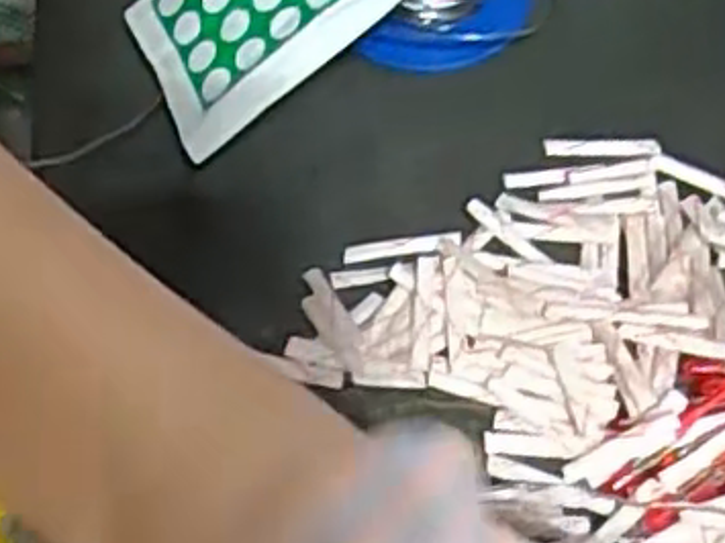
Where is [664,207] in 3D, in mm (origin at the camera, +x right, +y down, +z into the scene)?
(83, -18, 328)

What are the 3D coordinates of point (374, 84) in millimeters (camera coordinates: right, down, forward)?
(4, -57, 364)

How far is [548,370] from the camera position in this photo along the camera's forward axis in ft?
0.96

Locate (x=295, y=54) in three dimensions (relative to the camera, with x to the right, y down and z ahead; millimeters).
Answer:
(-18, -58, 316)

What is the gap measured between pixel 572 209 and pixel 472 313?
47 millimetres

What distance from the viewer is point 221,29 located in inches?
13.14

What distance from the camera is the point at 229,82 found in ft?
1.07

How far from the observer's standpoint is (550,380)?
0.29 meters

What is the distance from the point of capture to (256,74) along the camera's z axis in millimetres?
318

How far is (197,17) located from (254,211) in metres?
0.06

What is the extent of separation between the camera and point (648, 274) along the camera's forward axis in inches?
12.27

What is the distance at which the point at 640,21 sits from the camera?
0.37 meters

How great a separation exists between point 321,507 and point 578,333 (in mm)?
168

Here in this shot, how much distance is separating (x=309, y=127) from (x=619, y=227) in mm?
98

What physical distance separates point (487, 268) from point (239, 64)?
0.09m

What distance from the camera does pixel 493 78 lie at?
35.8 cm

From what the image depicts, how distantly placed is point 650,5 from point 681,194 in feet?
0.26

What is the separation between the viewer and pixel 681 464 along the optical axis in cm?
27.6
